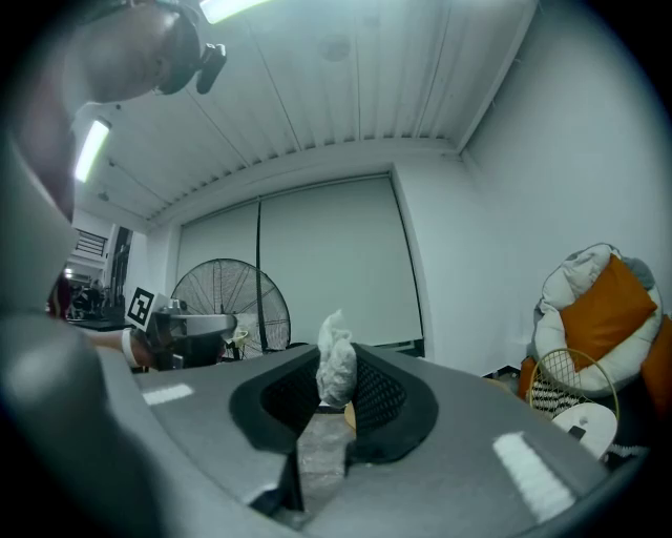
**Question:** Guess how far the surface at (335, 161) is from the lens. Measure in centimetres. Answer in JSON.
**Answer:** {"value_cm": 159.5}

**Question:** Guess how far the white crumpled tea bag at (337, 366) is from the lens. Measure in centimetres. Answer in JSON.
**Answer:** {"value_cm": 9.1}

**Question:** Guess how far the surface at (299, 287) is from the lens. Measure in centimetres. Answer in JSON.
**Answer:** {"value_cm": 165.2}

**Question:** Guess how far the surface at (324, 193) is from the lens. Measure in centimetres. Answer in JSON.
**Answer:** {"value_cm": 181.4}

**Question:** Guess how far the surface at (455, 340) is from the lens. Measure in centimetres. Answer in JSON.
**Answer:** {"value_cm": 118.9}

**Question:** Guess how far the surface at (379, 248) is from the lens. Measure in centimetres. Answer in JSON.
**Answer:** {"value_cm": 162.0}

